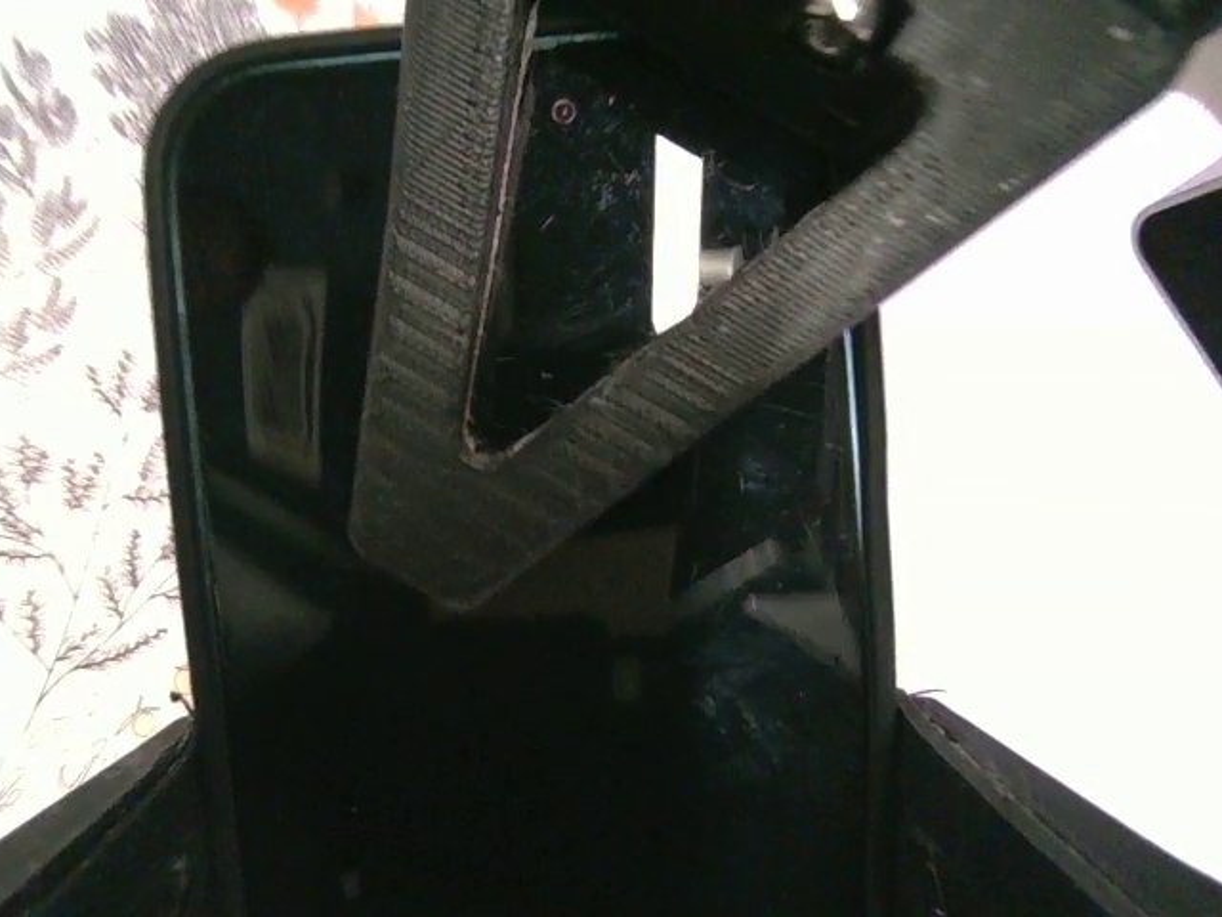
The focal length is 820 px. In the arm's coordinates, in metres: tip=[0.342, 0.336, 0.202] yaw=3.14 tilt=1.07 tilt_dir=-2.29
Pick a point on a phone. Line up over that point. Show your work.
Phone: pixel (583, 746)
Going straight down, the gripper lands at: (554, 757)
Offset right in the picture ≈ -0.005 m (measured parallel to the ground, though from here the point appears right of the landing spot)
Offset up in the picture ≈ 0.002 m
Picture right, in the arm's axes = (cos(yaw), sin(yaw)) = (cos(3.14), sin(3.14)) = (-1.000, 0.002)
Picture up, in the arm's axes = (-sin(yaw), cos(yaw)) = (-0.002, -1.000)
Move = offset right × picture right + offset up × picture up = -0.005 × (-1.000, 0.002) + 0.002 × (-0.002, -1.000) = (0.005, -0.002) m
Goal = tip + move = (0.342, 0.336) + (0.005, -0.002) = (0.347, 0.334) m
Distance to move = √(0.005² + (-0.002)²) = 0.005 m
Lined up already (within 0.02 m)? 0.005 < 0.02, so yes
